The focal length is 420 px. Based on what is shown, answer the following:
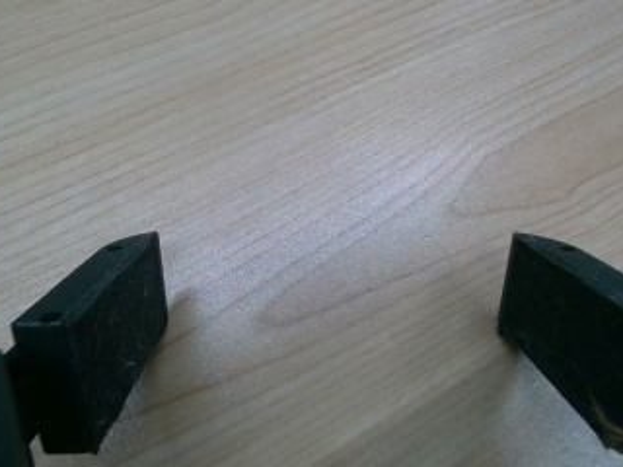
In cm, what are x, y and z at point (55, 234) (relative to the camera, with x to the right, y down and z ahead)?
(-6.9, 0.0, 11.0)

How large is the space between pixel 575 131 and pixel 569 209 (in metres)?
0.03

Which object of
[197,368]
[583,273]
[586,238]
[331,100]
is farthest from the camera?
[331,100]

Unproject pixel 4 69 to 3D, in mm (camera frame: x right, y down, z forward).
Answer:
(-105, -56, 138)

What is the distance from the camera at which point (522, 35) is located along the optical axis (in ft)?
0.51

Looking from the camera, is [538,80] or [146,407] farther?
[538,80]

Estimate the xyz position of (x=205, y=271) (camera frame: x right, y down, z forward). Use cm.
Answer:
(-2.7, 1.0, 10.7)

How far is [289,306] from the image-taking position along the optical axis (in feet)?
0.34

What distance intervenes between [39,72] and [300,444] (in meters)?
0.14

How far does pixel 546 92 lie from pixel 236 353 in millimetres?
128

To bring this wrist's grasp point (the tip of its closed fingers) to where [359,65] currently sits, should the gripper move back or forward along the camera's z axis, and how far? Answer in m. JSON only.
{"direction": "forward", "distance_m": 0.031}

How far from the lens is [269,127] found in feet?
0.43

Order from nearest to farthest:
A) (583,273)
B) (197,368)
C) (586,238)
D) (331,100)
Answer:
(583,273)
(197,368)
(586,238)
(331,100)

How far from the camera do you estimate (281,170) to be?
0.12 m

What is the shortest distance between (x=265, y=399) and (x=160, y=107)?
9.5 centimetres

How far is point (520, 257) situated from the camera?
0.09 metres

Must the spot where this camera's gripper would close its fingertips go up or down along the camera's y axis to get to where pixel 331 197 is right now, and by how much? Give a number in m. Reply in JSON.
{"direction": "up", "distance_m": 0.018}

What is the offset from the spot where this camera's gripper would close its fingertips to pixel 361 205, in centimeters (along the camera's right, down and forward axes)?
(0.9, -1.5, 0.5)

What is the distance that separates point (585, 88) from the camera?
5.65 inches

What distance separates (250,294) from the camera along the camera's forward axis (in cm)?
10.5

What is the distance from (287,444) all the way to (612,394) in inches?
2.36

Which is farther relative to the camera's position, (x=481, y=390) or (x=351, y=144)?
(x=351, y=144)

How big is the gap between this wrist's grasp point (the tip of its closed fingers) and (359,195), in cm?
2.1

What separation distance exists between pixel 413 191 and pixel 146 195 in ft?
0.25

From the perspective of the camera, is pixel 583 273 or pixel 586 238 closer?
pixel 583 273

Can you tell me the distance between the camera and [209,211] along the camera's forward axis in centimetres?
11.6

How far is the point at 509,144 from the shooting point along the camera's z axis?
13.1 cm
